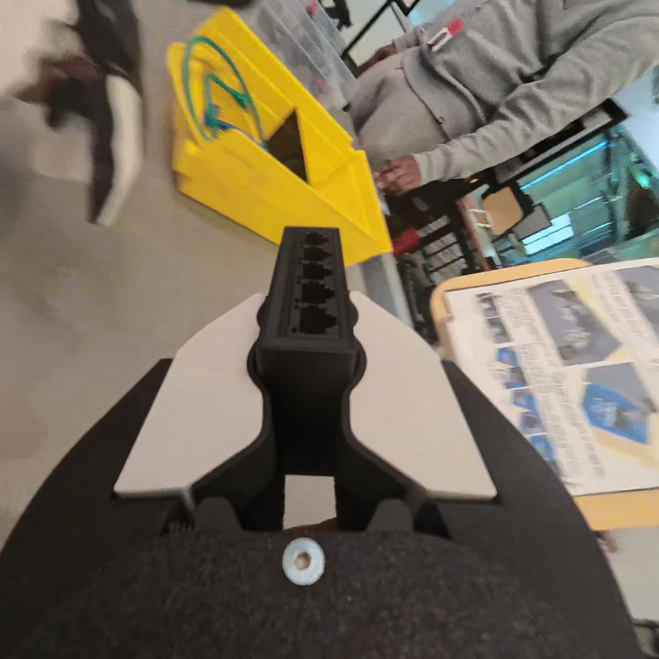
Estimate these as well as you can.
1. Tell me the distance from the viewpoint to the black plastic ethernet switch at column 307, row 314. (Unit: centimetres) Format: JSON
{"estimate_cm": 9.6}
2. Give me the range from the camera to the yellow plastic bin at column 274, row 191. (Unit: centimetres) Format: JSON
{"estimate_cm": 36.2}
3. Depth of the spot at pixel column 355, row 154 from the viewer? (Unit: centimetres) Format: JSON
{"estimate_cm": 57.3}
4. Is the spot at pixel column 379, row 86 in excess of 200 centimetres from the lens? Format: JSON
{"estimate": false}
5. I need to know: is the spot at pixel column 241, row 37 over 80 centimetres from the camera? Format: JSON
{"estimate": false}
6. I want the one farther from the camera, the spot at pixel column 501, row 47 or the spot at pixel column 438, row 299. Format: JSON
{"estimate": "spot at pixel column 501, row 47"}
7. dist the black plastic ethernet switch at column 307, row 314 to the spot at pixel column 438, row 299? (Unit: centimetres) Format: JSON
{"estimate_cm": 46.5}
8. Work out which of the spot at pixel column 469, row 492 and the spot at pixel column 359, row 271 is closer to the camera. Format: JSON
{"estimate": "spot at pixel column 469, row 492"}
